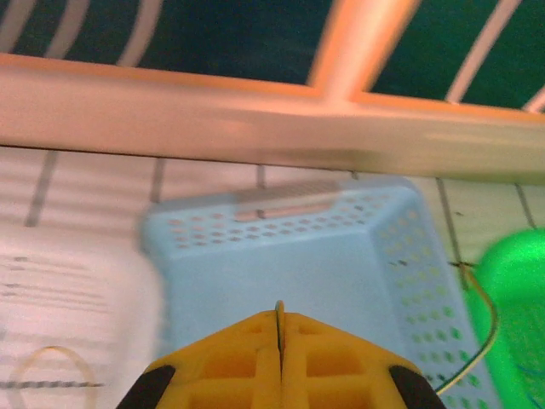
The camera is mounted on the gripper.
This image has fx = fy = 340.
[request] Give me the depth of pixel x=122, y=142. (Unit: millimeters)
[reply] About 305 mm.
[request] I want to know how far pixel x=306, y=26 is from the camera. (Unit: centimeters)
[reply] It's about 20.4 cm away.
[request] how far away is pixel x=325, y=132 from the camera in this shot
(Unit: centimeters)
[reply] The camera is 29.6 cm from pixel x=325, y=132.
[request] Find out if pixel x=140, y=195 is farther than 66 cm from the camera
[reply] No.
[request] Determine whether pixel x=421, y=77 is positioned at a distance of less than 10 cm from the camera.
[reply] No.
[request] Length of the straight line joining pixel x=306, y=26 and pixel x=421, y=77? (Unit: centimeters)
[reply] Roughly 9.5 cm.
